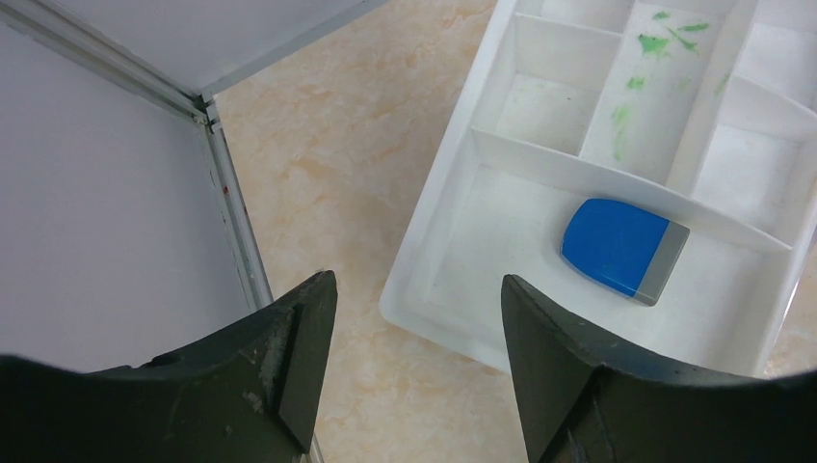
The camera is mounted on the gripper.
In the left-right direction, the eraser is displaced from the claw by 103 mm right.
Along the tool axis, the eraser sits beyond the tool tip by 47 mm.
